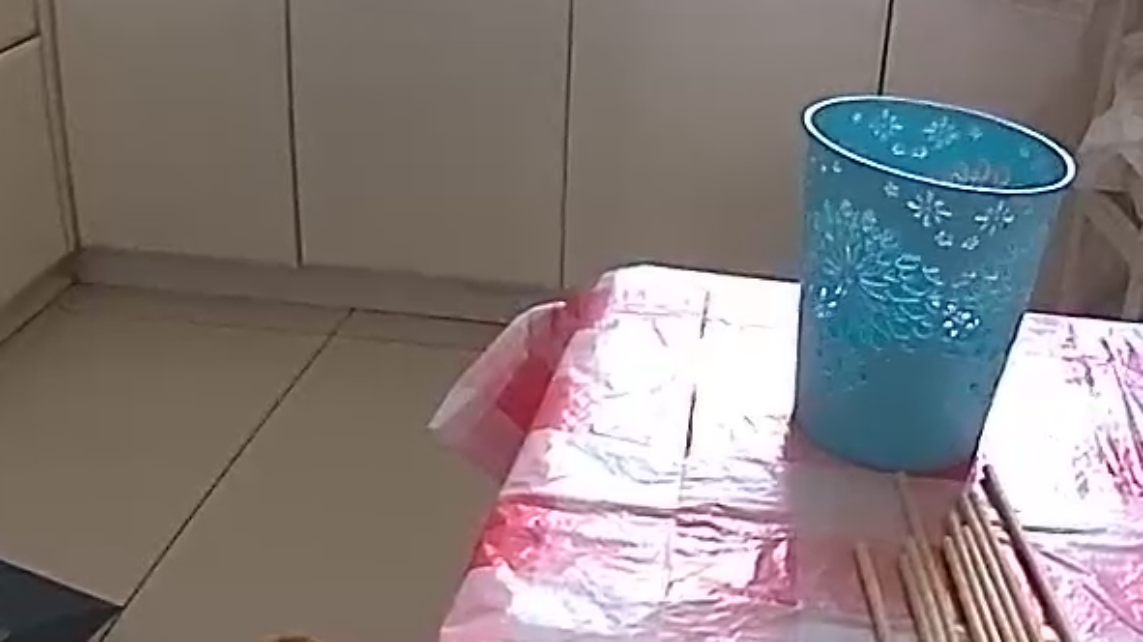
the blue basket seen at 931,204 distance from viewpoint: 19.8 in
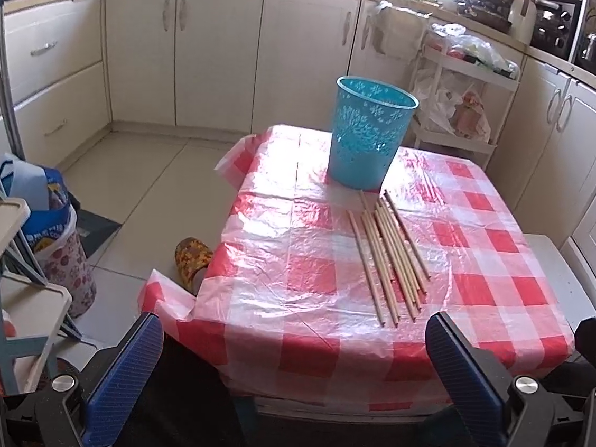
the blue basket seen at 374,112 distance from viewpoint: 17.0 in
